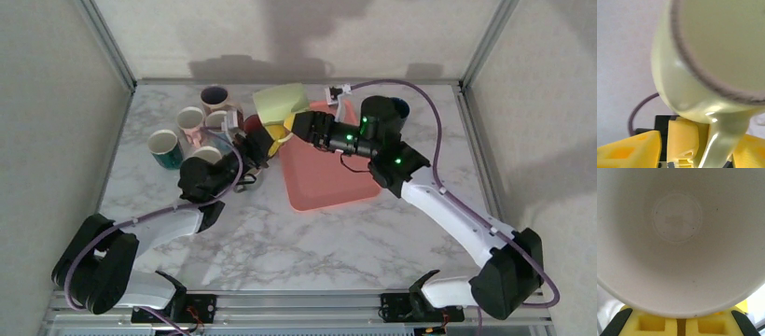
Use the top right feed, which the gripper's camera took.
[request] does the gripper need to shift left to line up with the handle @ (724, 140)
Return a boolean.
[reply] False
